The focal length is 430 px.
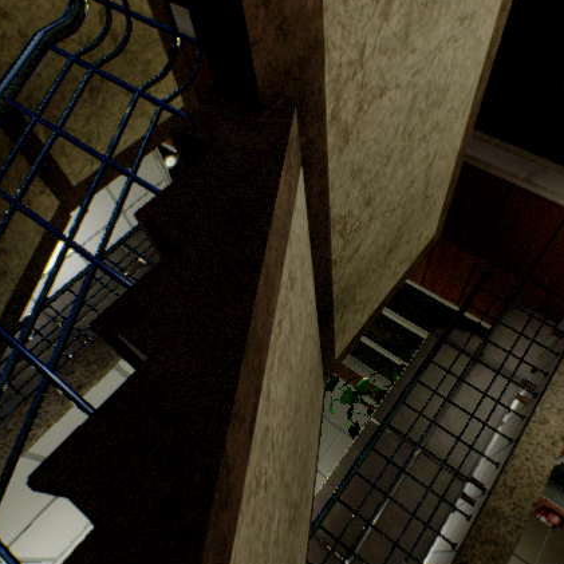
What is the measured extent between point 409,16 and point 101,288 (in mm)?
3981

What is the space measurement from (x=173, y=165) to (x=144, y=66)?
3135 mm

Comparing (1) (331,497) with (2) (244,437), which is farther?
(1) (331,497)

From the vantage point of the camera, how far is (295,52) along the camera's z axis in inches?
54.6

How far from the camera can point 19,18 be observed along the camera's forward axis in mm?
4053

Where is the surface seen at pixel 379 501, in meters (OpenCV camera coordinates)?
(0.79, 1.78, 3.22)

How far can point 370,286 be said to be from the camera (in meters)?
3.27

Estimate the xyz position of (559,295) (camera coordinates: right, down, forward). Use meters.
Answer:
(2.67, 0.13, 3.84)

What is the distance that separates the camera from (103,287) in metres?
4.78

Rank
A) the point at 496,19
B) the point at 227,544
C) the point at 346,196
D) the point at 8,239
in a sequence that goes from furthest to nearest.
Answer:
the point at 8,239 → the point at 496,19 → the point at 346,196 → the point at 227,544

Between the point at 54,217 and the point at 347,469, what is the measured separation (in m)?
3.94

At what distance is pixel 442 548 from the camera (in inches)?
130

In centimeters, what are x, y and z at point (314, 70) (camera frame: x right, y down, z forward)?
(12, -69, 150)

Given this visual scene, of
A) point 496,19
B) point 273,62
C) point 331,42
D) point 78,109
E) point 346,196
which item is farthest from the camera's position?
point 78,109

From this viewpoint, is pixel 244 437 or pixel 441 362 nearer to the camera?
pixel 244 437

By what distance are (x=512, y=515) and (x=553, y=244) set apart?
2259 mm

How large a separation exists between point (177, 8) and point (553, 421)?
557 cm

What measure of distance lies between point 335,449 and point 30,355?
8.78 metres

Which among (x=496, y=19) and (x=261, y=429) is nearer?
(x=261, y=429)

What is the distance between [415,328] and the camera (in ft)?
20.6

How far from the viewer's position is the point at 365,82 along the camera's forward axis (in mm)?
1780

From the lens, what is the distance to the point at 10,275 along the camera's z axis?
4.33 metres

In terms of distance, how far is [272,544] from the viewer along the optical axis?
4.71ft
